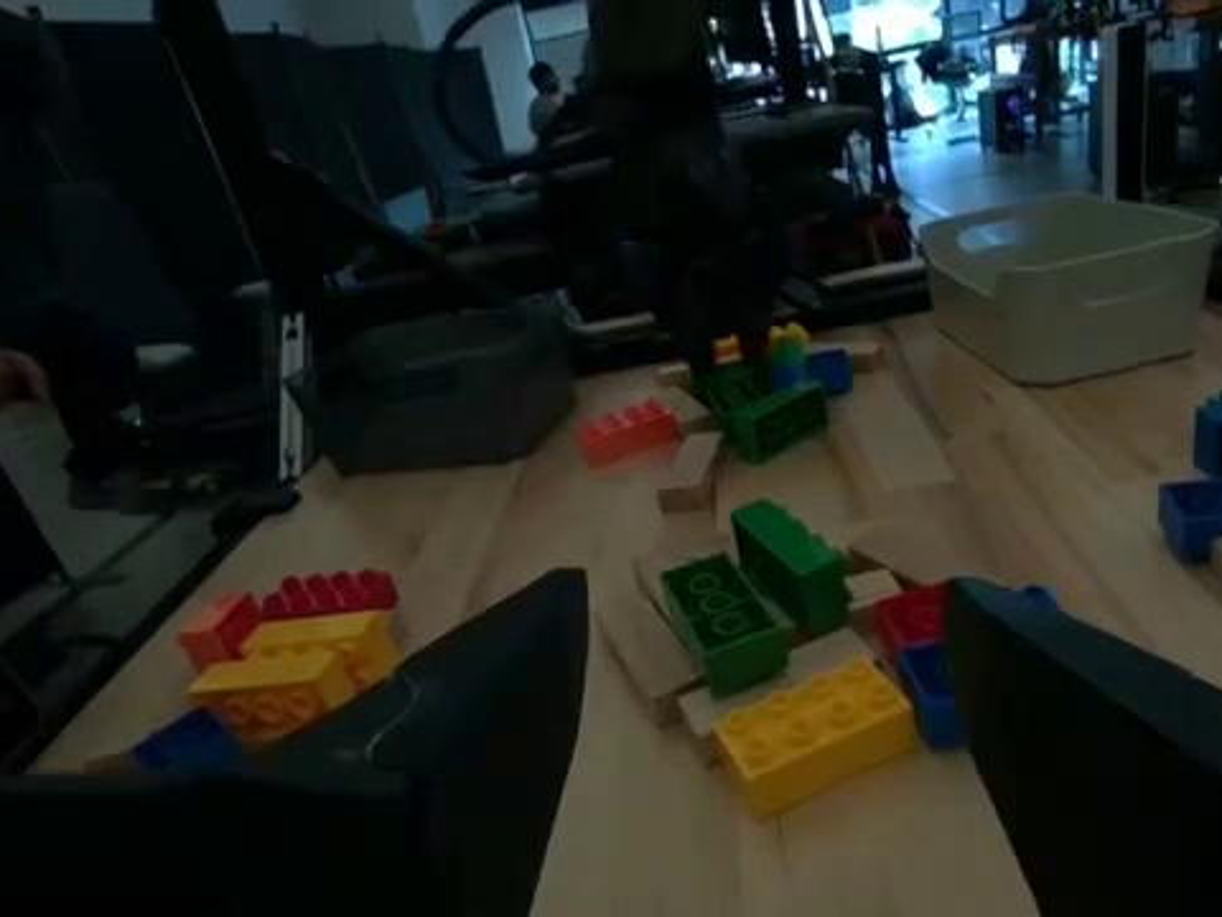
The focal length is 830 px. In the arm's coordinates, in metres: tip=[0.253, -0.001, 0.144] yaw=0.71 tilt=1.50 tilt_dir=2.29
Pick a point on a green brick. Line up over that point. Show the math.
Green brick: pixel (731, 635)
Where the gripper would land: below the image
Gap right in the image ≈ -0.023 m
Gap up in the image ≈ 0.163 m
Image right, in the arm's axes = (cos(yaw), sin(yaw)) = (cos(0.71), sin(0.71)) = (0.758, 0.652)
Image up, in the arm's axes = (-sin(yaw), cos(yaw)) = (-0.652, 0.758)
Move = gap right · image right + gap up · image up = -0.023 · (0.758, 0.652) + 0.163 · (-0.652, 0.758) = (-0.124, 0.109) m
Goal = tip + move = (0.253, -0.001) + (-0.124, 0.109) = (0.129, 0.108) m
Distance to move = √((-0.124)² + 0.109²) = 0.165 m
Lined up already (within 0.02 m)? 0.165 ≥ 0.02, so no
